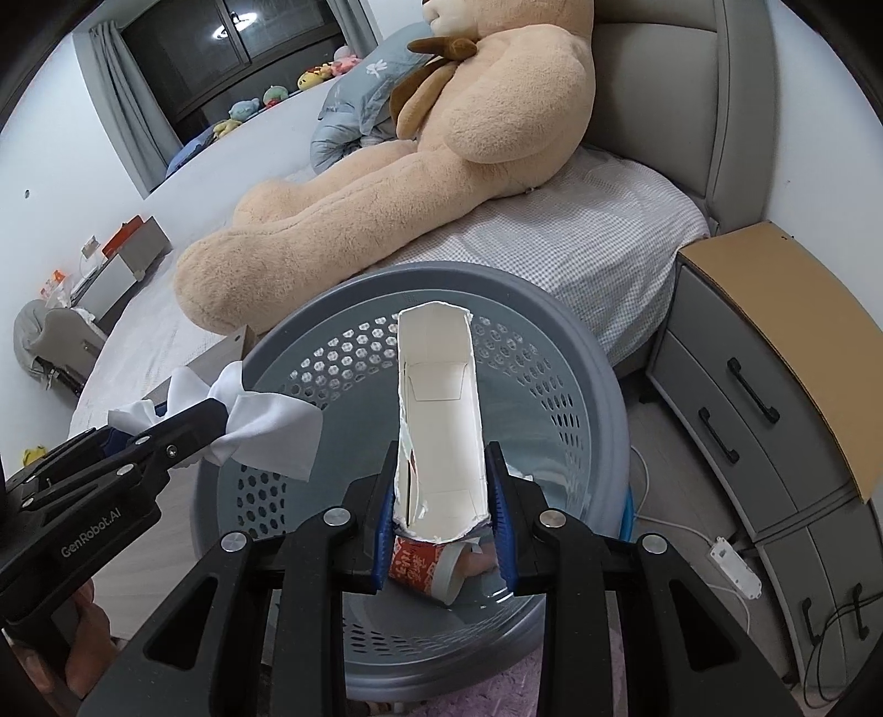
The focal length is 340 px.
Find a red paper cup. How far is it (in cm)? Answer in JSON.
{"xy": [421, 566], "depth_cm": 28.8}
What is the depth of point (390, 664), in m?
0.101
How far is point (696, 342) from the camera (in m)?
0.464
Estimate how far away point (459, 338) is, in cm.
11.7
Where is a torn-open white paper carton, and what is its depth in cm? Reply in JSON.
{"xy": [440, 471], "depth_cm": 9.4}
